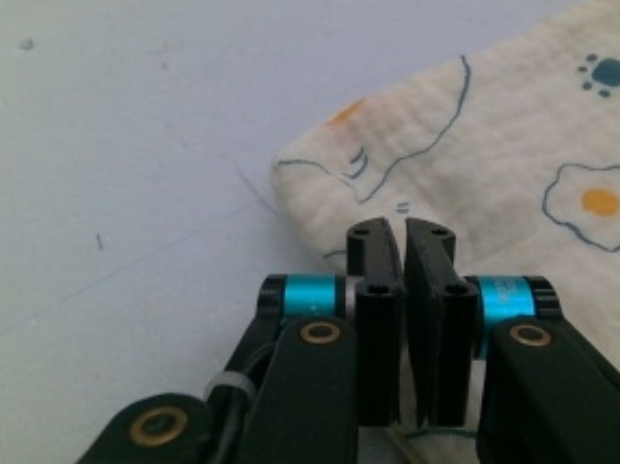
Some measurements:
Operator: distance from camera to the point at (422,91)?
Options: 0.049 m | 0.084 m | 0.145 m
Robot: 0.145 m
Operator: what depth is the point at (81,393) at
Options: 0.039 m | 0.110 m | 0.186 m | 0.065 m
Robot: 0.110 m
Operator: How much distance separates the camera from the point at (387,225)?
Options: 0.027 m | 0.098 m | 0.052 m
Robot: 0.098 m
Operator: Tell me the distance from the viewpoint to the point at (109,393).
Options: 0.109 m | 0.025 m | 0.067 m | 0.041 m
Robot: 0.109 m
